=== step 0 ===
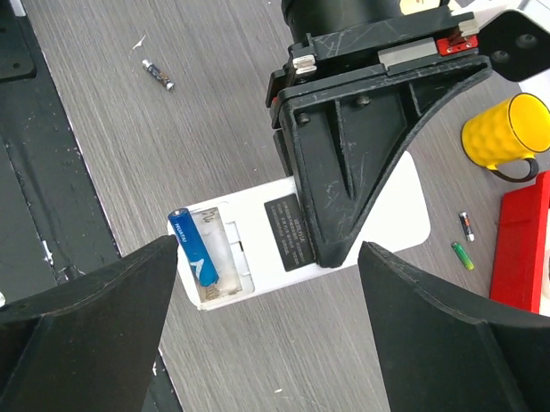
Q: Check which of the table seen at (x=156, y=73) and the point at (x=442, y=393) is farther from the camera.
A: the table seen at (x=156, y=73)
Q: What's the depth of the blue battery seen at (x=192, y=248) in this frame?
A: about 6.7 inches
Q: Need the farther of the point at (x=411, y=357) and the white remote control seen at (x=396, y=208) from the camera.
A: the white remote control seen at (x=396, y=208)
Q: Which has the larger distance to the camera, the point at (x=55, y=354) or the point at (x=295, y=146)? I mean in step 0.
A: the point at (x=295, y=146)
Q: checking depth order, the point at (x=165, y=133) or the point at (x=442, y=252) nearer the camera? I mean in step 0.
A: the point at (x=165, y=133)
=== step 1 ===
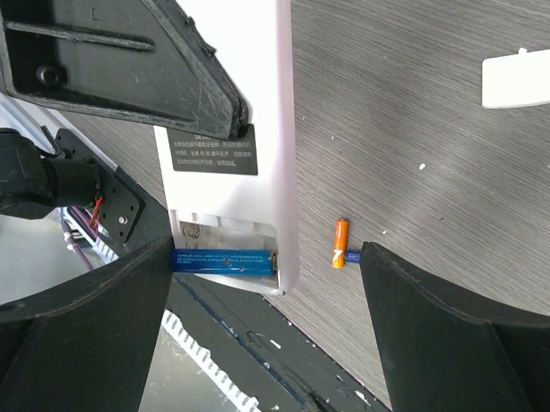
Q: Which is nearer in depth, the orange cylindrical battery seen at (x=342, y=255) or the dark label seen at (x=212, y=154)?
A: the dark label
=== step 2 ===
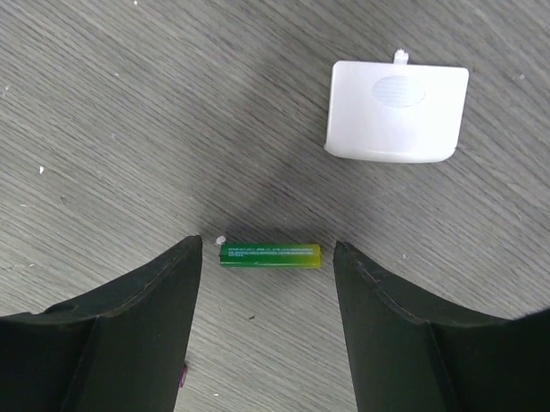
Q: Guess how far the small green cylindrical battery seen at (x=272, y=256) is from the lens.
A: about 5.8 inches
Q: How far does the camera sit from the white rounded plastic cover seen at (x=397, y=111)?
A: about 5.0 inches
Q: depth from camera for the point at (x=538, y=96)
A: about 5.0 inches
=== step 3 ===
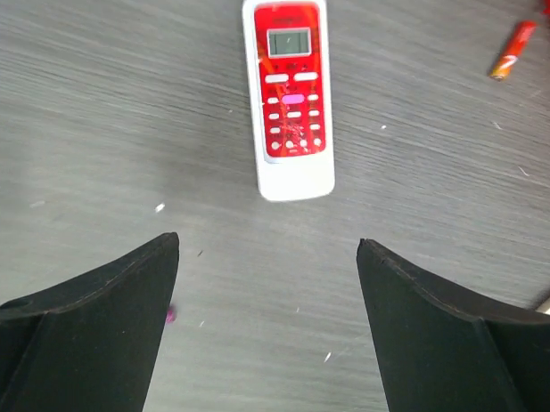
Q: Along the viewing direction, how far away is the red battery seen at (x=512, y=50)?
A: about 9.9 inches
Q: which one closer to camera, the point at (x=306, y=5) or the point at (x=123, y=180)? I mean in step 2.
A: the point at (x=306, y=5)
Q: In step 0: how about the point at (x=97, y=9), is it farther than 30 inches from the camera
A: nope
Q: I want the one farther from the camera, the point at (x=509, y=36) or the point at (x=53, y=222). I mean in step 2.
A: the point at (x=53, y=222)
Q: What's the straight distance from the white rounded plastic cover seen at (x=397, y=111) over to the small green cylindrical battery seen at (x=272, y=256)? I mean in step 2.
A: about 2.9 inches
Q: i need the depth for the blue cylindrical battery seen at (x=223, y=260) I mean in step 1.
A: about 5.1 inches
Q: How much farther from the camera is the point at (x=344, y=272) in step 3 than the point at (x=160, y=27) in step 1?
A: 7.1 inches
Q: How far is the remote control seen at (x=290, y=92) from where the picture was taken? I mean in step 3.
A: about 8.9 inches
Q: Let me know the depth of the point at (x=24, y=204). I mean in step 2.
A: about 5.9 inches
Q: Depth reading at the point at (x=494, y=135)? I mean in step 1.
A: about 10.0 inches
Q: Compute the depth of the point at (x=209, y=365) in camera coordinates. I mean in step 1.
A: about 15.7 inches
